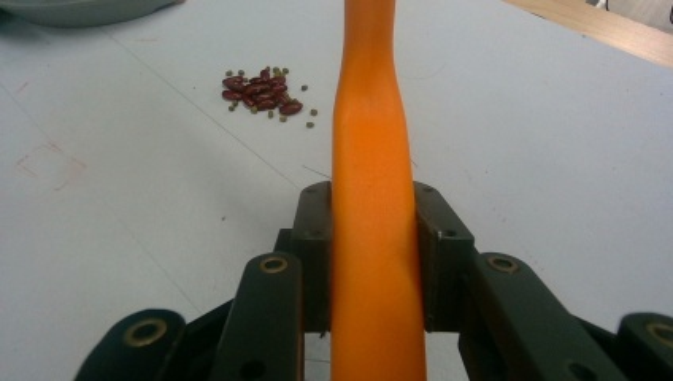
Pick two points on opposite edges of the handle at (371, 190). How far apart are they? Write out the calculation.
Actual size ≈ 2.2 cm
Edge pixels: (332, 192), (413, 189)
Size in the image = √((413 - 332)² + (192 - 189)²) = 81 px
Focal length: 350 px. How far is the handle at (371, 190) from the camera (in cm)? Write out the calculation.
Depth = focal length × actual size / size in the image = 350 × 2.2 / 81 = 9.5 cm
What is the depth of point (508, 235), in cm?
21.4
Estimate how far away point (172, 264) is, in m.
0.201
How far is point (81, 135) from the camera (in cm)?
25.0
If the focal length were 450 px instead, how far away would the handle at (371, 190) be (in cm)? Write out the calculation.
Depth = focal length × actual size / size in the image = 450 × 2.2 / 81 = 12.2 cm
